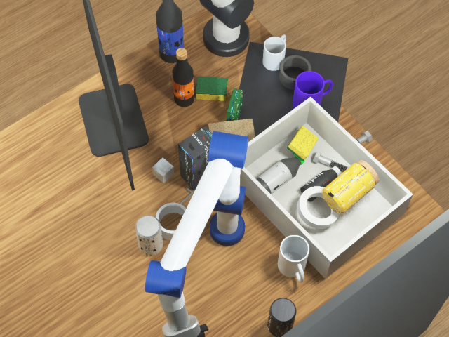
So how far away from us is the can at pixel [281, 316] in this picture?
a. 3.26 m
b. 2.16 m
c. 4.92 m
b
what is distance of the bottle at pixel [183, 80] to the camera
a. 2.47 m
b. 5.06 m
a
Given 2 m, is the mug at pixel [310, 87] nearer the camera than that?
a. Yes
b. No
b
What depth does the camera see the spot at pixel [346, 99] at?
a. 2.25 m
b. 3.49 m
b
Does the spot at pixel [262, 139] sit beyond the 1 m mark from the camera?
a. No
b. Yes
b
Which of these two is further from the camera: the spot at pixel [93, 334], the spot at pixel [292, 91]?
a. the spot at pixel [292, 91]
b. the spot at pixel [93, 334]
a
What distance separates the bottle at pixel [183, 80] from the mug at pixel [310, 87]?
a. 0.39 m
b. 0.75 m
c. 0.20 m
a
